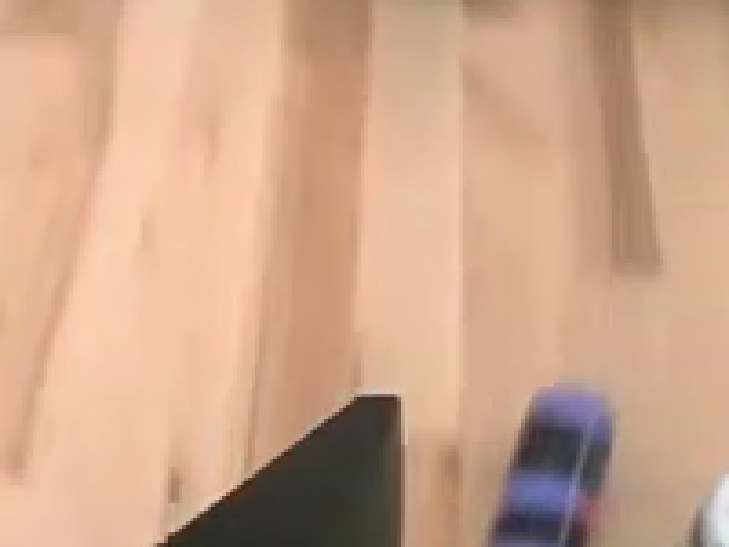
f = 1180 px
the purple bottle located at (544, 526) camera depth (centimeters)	39.4
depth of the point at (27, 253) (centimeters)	48.9
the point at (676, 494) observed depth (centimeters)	43.8
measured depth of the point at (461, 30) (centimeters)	58.0
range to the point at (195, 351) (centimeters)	46.6
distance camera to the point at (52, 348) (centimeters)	46.4
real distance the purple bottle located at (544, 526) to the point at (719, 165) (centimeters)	22.4
